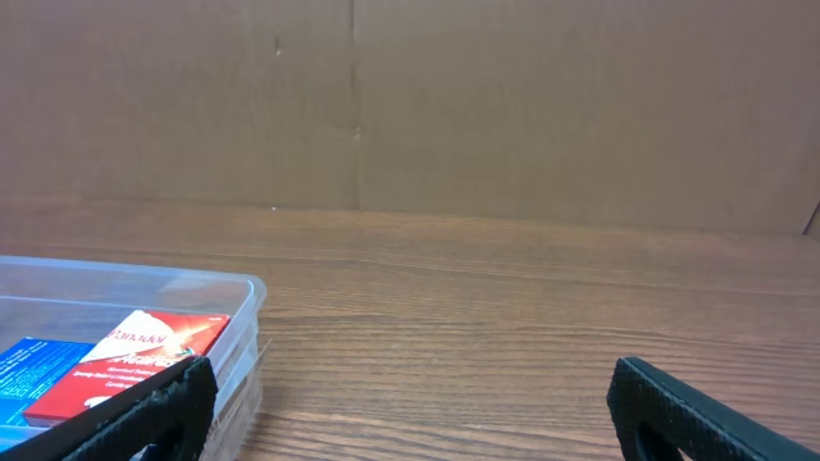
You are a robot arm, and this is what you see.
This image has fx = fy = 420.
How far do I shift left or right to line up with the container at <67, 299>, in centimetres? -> left 25.2 centimetres
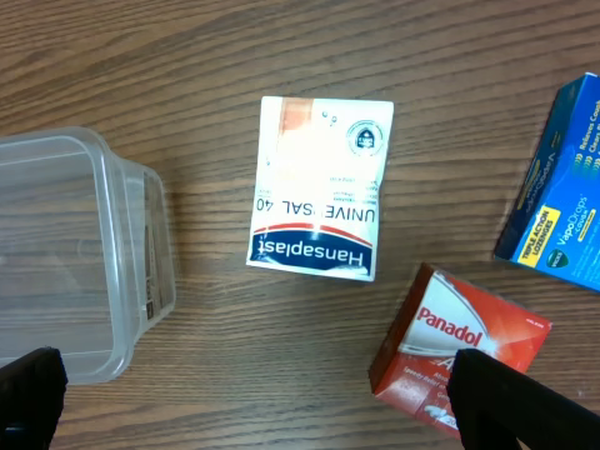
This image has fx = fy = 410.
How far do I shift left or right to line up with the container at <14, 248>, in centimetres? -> left 19.5 centimetres
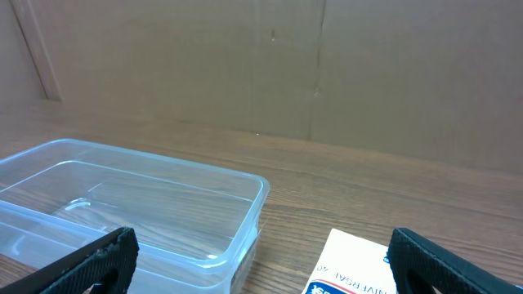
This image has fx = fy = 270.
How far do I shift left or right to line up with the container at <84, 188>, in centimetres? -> left 27.0 centimetres
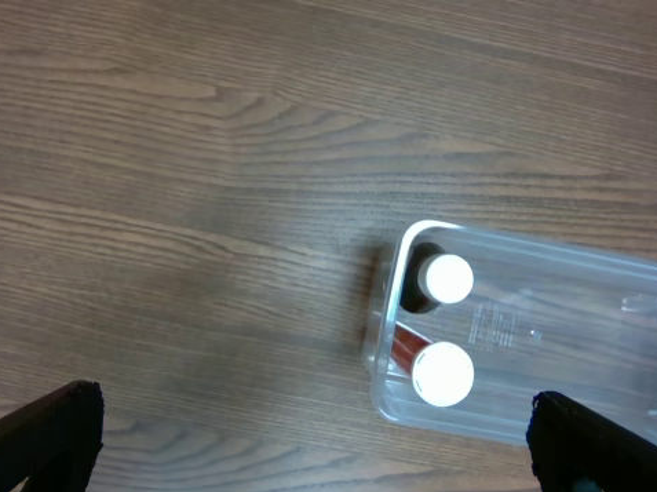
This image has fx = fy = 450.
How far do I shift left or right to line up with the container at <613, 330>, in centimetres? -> right 26.9 centimetres
